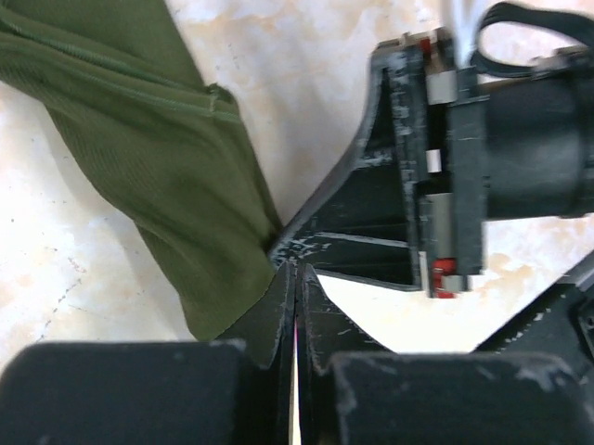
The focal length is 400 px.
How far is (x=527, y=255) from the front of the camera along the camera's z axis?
30.4 centimetres

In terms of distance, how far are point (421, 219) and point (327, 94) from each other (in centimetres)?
12.7

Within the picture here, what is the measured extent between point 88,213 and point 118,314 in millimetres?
52

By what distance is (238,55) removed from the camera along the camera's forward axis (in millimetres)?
227

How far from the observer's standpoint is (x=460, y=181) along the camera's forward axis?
0.14 metres

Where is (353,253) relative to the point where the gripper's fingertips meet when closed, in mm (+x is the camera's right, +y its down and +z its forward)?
(27, -4, 44)

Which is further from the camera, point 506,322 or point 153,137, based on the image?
point 506,322

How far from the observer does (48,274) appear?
7.31 inches

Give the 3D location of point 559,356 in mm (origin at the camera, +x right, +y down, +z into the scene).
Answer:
(202, 103, 306)

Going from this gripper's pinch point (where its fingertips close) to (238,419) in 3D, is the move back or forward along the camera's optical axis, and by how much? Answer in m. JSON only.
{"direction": "back", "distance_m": 0.114}

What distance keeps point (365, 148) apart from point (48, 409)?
0.14 meters

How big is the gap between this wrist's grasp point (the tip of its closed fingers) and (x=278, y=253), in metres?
0.06

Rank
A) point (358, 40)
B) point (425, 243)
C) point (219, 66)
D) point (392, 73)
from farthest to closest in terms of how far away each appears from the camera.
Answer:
point (358, 40), point (219, 66), point (425, 243), point (392, 73)

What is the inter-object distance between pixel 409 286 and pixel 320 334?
0.11 m

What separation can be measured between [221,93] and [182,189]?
0.187 feet

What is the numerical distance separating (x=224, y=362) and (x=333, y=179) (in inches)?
5.76

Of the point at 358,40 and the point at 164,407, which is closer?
the point at 164,407

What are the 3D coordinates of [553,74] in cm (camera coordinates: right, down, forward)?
(9.3, -5.4, 14.4)

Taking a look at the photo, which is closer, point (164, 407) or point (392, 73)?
point (164, 407)

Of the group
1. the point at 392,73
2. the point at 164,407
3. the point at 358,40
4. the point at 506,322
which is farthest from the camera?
the point at 506,322

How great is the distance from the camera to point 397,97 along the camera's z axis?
0.14m

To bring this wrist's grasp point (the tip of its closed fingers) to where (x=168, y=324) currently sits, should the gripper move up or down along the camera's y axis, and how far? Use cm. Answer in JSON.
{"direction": "down", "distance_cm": 3.3}

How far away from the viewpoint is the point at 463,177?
13.7 centimetres

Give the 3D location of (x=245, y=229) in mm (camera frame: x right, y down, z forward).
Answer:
(-26, 3, 201)

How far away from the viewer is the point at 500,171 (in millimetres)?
143

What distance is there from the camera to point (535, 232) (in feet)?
1.01

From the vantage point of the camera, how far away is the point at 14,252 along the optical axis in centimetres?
18.1
